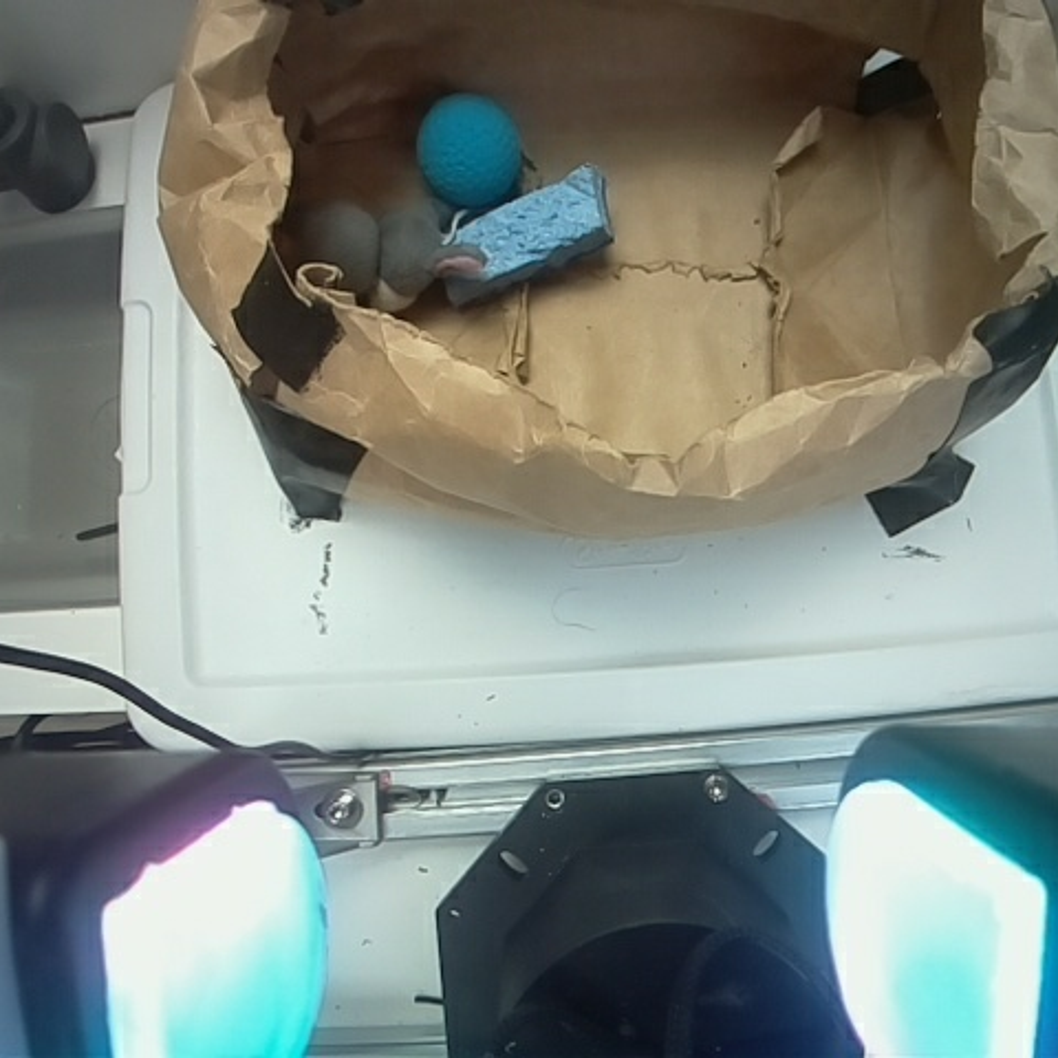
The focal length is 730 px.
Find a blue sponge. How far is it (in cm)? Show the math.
Pixel: (560, 221)
Edge pixels: (509, 203), (542, 270)
Size in the image = √((542 − 509)² + (270 − 203)²) = 75 px
True size ≈ 2.9 cm
Depth = focal length × true size / size in the image = 730 × 2.9 / 75 = 28.2 cm
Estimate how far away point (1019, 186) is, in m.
0.190
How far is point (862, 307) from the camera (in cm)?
29.5
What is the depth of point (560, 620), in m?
0.291
